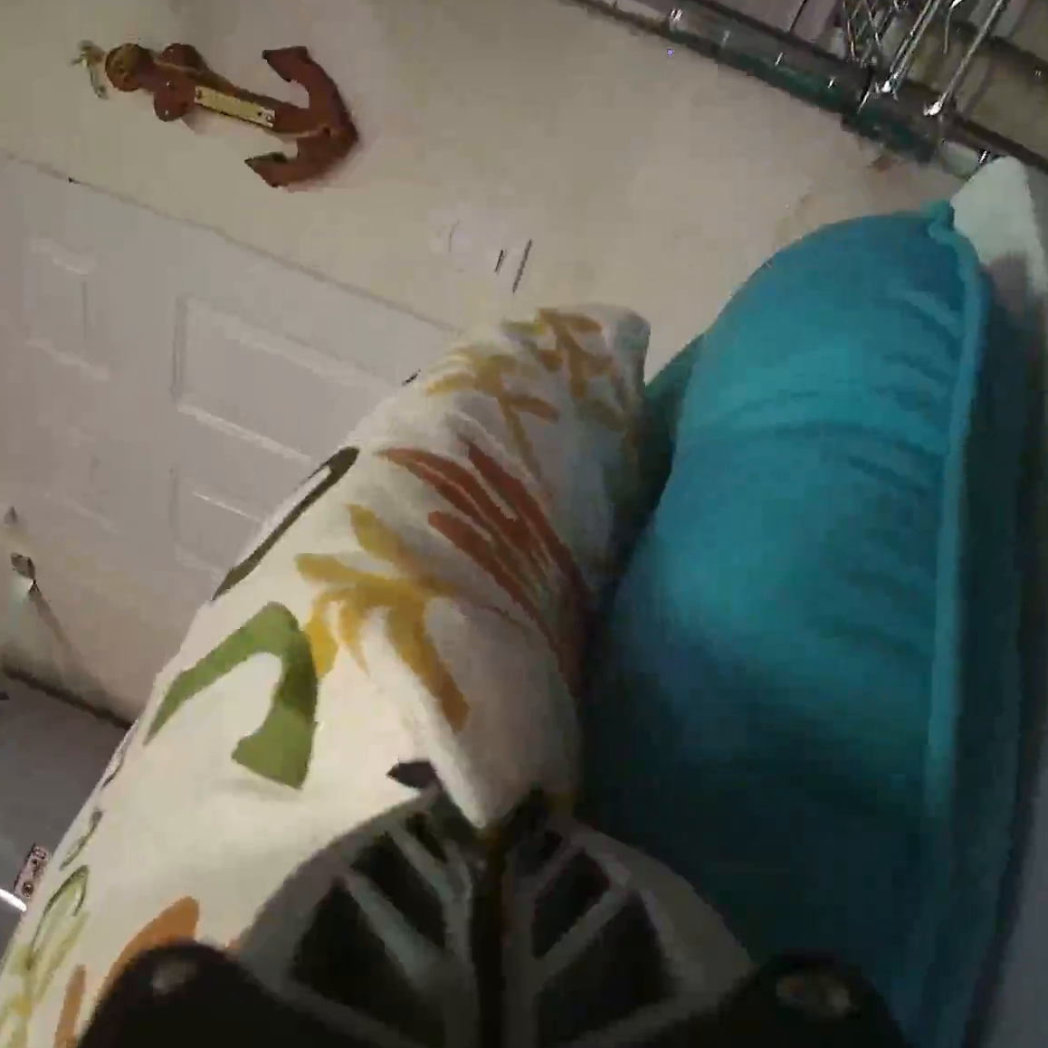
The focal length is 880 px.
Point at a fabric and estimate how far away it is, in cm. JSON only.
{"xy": [802, 717], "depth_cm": 15.8}
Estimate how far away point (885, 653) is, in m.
0.162
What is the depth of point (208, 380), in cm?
132.0
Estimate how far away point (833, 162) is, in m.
0.853
